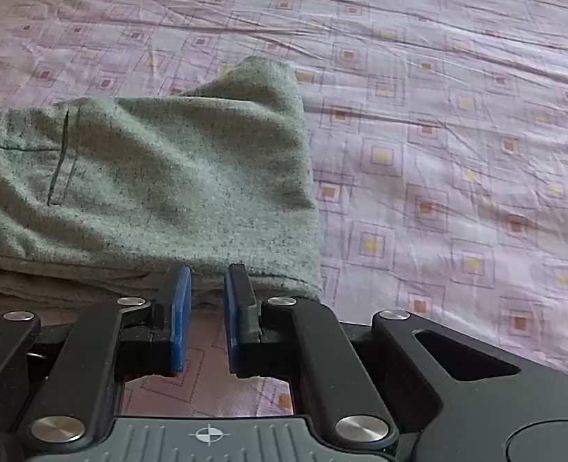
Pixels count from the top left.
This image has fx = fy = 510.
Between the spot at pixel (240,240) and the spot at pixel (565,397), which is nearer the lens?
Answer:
The spot at pixel (565,397) is in front.
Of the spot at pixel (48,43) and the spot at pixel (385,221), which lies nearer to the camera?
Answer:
The closer one is the spot at pixel (385,221).
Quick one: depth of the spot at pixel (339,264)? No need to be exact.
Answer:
The spot at pixel (339,264) sits about 380 millimeters away.
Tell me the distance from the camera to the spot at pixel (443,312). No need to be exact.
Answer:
I'd estimate 357 millimeters.
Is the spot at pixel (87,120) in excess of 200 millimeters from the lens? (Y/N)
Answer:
Y
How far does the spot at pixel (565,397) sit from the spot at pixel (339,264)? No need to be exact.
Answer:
Just about 315 millimeters.
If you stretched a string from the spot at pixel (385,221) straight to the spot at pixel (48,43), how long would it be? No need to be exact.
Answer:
Estimated: 434 millimeters.
